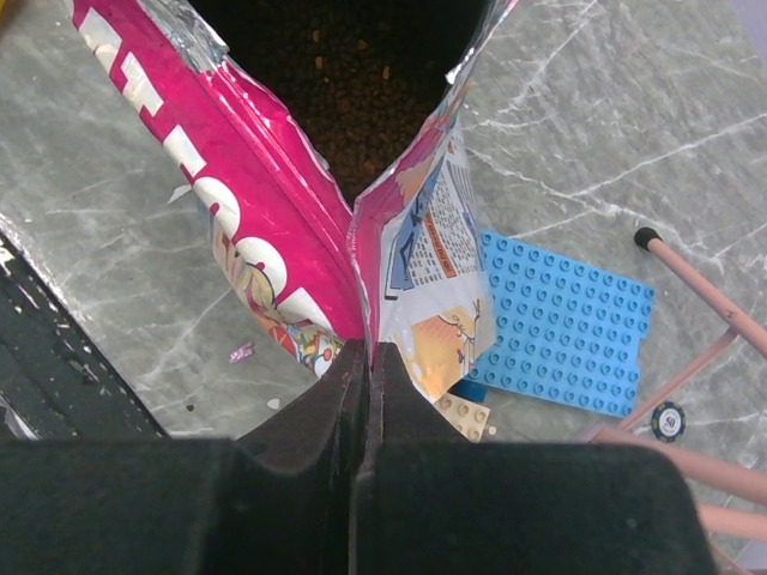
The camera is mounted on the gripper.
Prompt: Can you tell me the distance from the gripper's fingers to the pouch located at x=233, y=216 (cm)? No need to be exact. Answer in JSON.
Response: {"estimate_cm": 6}

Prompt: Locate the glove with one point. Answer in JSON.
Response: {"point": null}

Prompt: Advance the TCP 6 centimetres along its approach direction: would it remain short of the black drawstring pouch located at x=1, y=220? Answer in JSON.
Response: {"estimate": null}

